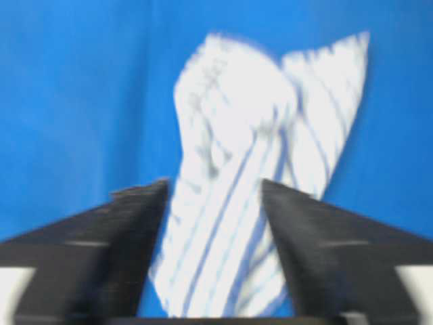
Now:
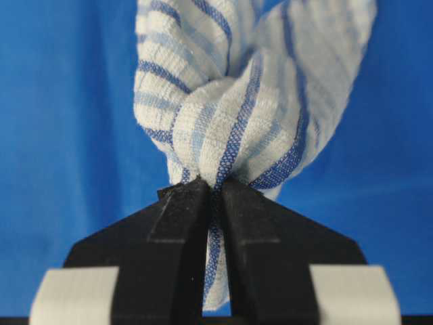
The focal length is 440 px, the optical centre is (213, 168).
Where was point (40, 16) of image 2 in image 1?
[101, 46]
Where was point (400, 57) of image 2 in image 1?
[393, 120]
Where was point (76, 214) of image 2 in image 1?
[94, 200]
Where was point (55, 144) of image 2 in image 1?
[89, 141]
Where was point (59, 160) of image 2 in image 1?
[90, 154]
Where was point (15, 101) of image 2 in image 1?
[63, 104]
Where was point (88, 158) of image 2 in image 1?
[116, 156]
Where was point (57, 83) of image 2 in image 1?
[103, 96]
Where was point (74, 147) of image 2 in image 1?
[106, 146]
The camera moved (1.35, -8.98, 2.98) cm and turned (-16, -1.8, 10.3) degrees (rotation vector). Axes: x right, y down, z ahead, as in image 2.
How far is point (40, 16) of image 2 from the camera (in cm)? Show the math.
Same point in image 1: (101, 46)
Lens distortion: small
Corrected for the turn = (101, 46) rotated by (16, 1.8, -10.3) degrees = (69, -74)
Disparity in y = -74 - 16 = -90 px
Pixels from centre = -74 - 168 = -242 px
Depth = (focal length * move down - pixels from centre * move ahead) / disparity = (440 * (-8.98) - (-242) * 2.98) / (-90) = (-3951.2 - (-721.16)) / (-90) = -3230.04 / (-90) = 35.9 cm
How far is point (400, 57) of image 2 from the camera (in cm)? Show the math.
Same point in image 1: (393, 120)
Lens distortion: small
Corrected for the turn = (393, 120) rotated by (16, 1.8, -10.3) degrees = (401, -50)
Disparity in y = -50 - 57 = -107 px
Pixels from centre = -50 - 168 = -218 px
Depth = (focal length * move down - pixels from centre * move ahead) / disparity = (440 * (-8.98) - (-218) * 2.98) / (-107) = (-3951.2 - (-649.64)) / (-107) = -3301.56 / (-107) = 30.9 cm
